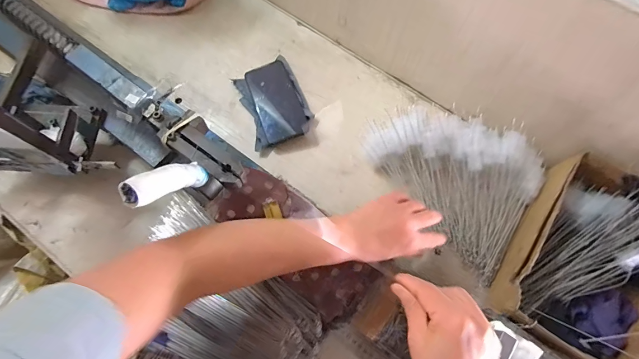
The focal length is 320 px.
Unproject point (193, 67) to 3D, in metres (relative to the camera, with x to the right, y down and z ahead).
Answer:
(-0.240, -0.213, 0.610)

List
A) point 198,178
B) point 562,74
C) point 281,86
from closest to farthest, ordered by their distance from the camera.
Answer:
point 198,178, point 562,74, point 281,86

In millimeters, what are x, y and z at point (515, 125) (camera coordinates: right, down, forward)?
(317, -87, 517)

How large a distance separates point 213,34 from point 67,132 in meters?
0.335

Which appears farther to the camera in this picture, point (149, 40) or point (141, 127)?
point (149, 40)

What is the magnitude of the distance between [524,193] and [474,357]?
349 mm

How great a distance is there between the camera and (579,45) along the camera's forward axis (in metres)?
0.398

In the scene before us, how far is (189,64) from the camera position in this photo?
611 mm

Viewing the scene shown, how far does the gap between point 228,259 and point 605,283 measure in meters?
0.508

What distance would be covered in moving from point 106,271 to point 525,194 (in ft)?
1.857

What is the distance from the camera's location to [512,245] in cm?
50.6

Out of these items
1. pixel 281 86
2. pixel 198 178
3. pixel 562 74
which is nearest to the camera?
pixel 198 178

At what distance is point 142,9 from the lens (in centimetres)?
65.6

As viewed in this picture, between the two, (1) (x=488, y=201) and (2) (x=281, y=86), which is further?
(2) (x=281, y=86)

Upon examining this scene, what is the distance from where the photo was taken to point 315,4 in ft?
2.060

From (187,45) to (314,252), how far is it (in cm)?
50.6

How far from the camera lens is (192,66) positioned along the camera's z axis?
610mm

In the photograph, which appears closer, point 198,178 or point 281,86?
point 198,178

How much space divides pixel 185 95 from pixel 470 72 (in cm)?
50.6

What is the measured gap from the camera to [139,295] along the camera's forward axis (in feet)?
0.857

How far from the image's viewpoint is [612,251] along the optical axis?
44.4 cm

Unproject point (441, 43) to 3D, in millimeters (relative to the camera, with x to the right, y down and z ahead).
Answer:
(199, -222, 523)

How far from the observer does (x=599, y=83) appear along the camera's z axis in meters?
0.420
